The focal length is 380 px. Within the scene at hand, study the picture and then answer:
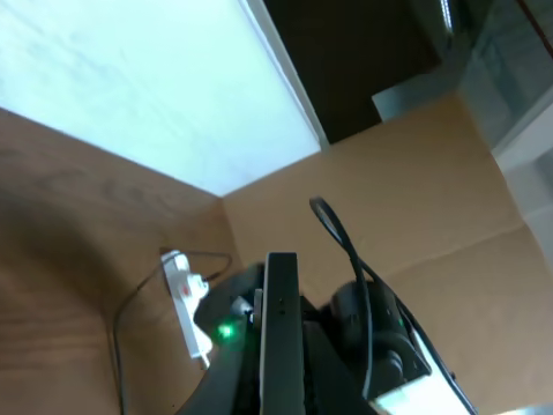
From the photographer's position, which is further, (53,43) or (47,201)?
(47,201)

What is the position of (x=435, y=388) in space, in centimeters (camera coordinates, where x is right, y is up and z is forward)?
(11.8, -13.4, 27.1)

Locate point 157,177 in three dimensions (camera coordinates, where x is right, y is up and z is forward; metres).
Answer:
(-0.279, 0.071, 0.893)

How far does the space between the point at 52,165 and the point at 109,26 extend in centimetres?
24.0

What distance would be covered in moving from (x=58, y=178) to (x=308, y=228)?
68.1 centimetres

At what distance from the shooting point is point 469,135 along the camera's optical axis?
1000 mm

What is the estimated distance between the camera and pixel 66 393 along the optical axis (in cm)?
44.7

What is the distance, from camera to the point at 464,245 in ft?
3.161

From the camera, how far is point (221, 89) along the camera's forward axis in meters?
0.663

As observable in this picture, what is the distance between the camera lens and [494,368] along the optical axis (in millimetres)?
901

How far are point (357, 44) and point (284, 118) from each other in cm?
28.1

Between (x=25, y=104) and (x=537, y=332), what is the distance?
114.2cm

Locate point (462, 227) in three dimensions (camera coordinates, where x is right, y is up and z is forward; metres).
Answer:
(0.491, -0.052, 0.972)

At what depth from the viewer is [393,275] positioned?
1006mm

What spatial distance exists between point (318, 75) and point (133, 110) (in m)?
0.507

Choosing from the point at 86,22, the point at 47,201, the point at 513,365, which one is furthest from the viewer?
the point at 513,365

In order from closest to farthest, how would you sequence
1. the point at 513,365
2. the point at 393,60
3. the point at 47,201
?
the point at 47,201 → the point at 513,365 → the point at 393,60

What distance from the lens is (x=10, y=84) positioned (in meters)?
0.498

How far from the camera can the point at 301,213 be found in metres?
1.113

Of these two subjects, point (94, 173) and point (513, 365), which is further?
point (513, 365)

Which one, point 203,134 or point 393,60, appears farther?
point 393,60

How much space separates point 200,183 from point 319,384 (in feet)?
3.379

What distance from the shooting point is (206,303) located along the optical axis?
30.4 cm
